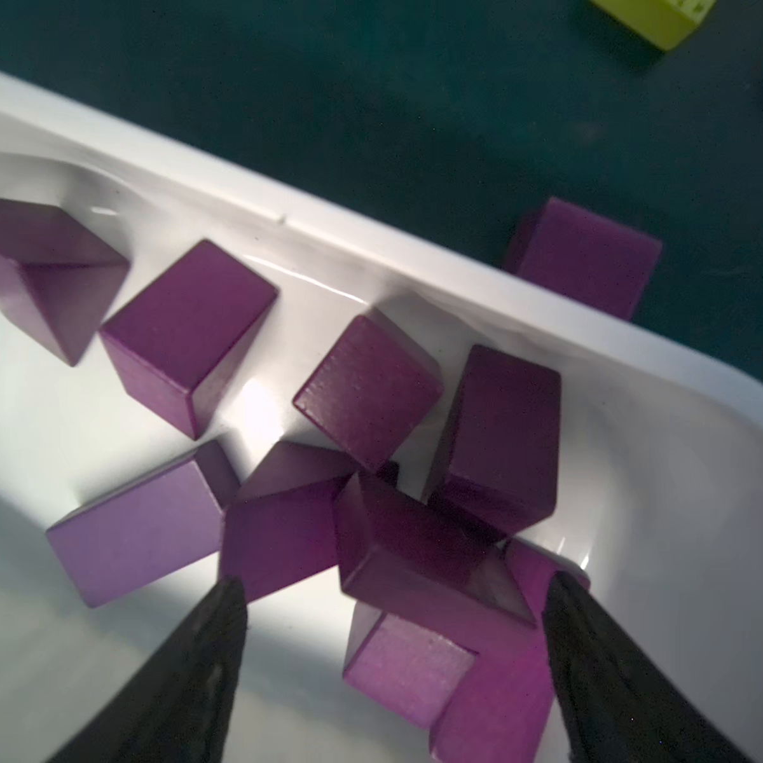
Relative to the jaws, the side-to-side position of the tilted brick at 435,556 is 1.2 cm right.
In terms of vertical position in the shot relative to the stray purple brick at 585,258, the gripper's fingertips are further down.
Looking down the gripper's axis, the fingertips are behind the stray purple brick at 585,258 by 4.2 cm.
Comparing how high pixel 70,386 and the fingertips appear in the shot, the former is higher.
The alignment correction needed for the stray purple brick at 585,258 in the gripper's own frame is 4.8 cm right and 6.3 cm up.
